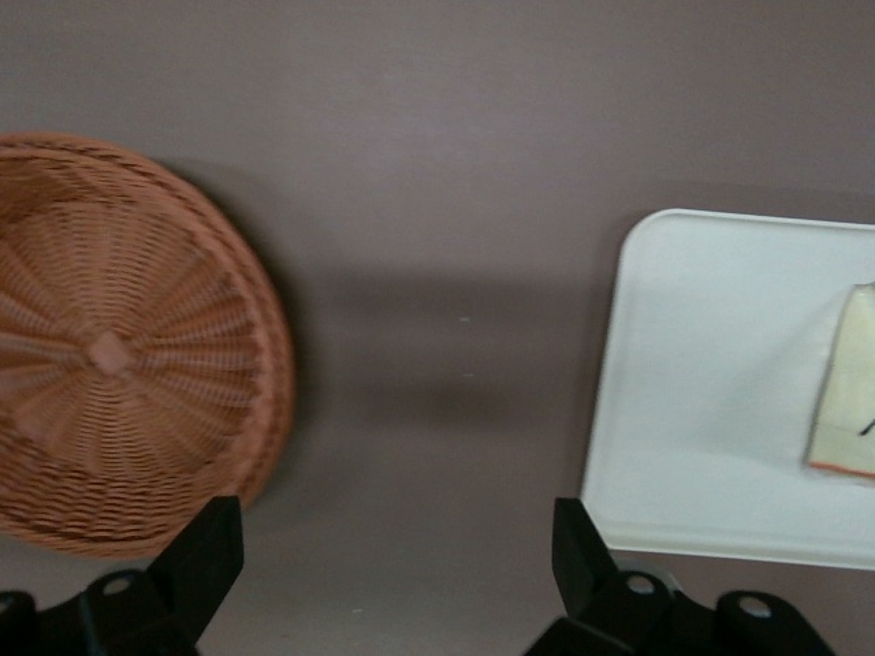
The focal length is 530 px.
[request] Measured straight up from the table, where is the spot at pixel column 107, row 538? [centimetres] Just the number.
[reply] 5.3
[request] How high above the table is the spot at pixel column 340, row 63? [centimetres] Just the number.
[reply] 0.0
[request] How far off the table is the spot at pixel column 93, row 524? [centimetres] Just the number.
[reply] 4.6
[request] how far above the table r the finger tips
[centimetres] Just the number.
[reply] 23.7
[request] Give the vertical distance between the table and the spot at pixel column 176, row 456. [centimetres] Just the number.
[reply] 1.6
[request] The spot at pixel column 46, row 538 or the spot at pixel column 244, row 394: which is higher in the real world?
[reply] spot at pixel column 46, row 538
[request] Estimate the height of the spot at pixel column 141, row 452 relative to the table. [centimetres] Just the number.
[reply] 1.7
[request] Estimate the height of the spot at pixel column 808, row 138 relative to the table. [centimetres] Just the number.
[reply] 0.0
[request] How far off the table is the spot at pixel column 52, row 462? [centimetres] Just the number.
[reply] 1.6
